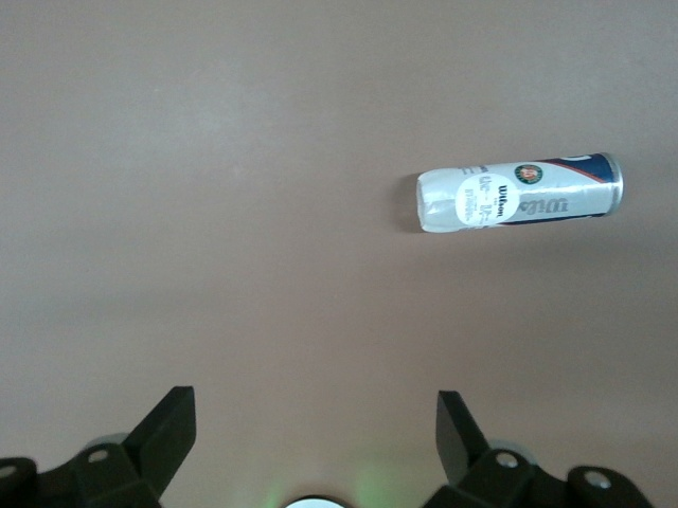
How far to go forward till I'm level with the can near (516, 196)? About 0.296 m.
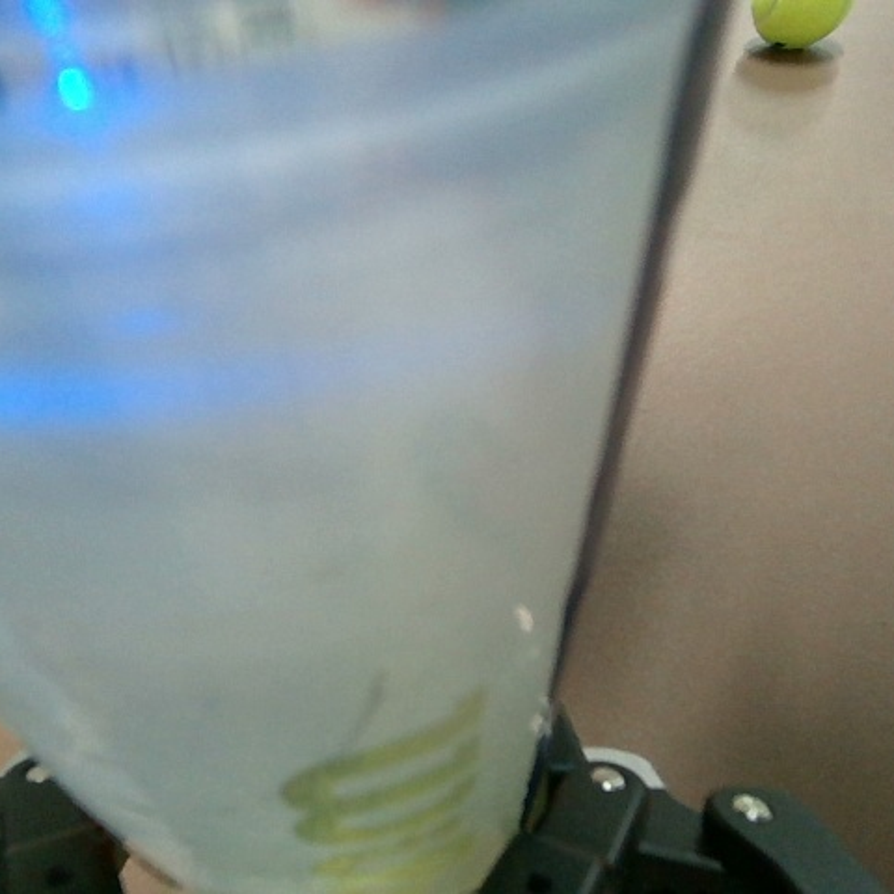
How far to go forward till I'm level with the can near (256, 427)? About 0.094 m.
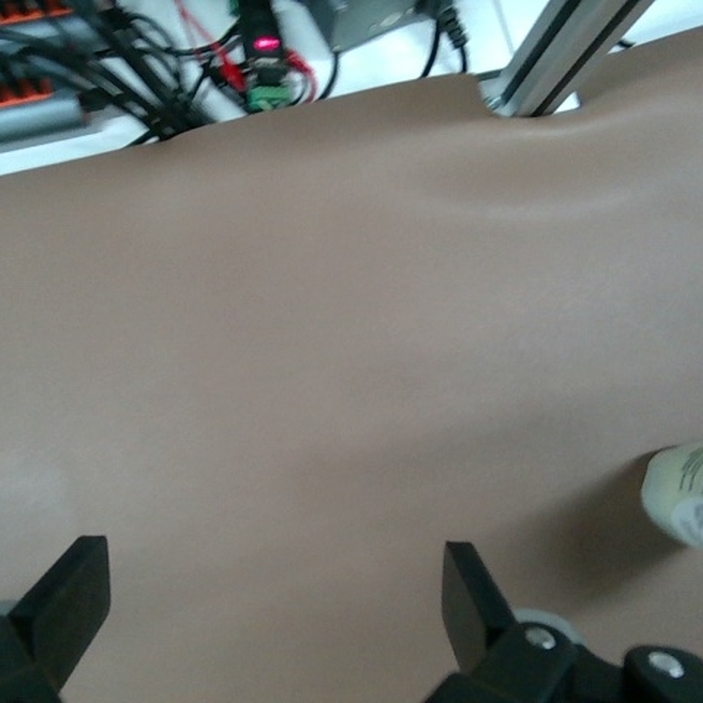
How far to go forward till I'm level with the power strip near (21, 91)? About 0.277 m.
